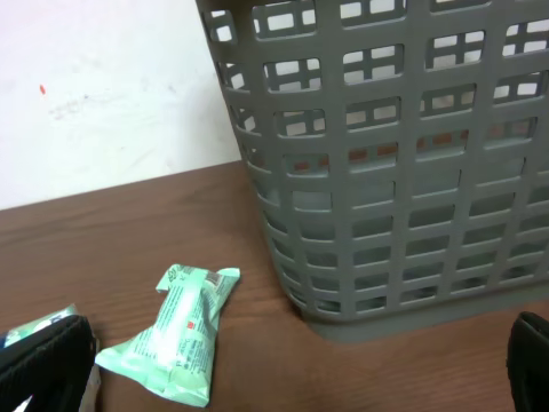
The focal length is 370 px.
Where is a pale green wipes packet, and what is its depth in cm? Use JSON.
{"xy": [165, 358], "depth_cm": 26.6}
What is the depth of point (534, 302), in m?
0.296
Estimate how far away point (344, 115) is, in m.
0.170
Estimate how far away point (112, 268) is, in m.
0.419
